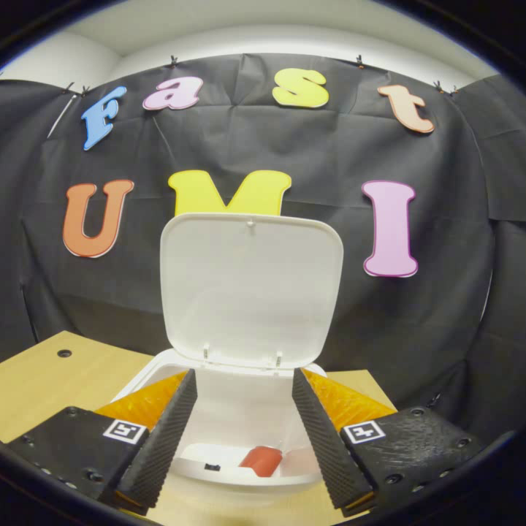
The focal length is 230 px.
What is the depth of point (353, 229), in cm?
57.5
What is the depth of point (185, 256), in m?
0.237
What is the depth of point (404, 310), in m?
0.585
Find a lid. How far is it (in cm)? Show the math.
Location: (249, 265)
Endpoints: (161, 285), (336, 295)
Span in the image = √((336 - 161)² + (295 - 285)²) = 175 px
Real span ≈ 19.0 cm
Distance from the camera = focal length × real span / span in the image = 230 × 19.0 / 175 = 25.0 cm
